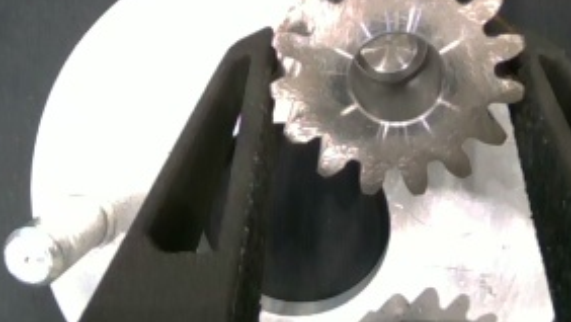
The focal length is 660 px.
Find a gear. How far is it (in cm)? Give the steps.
Position in the image: (391, 86)
Opposite edges: (284, 70), (495, 70)
Span in pixels = 495 - 284 = 211 px
Actual span ~ 3.4 cm
Depth = focal length * actual span / span in pixels = 660 * 3.4 / 211 = 10.6 cm
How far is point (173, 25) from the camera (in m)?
0.16
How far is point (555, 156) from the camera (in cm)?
9.2
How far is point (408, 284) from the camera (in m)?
0.16
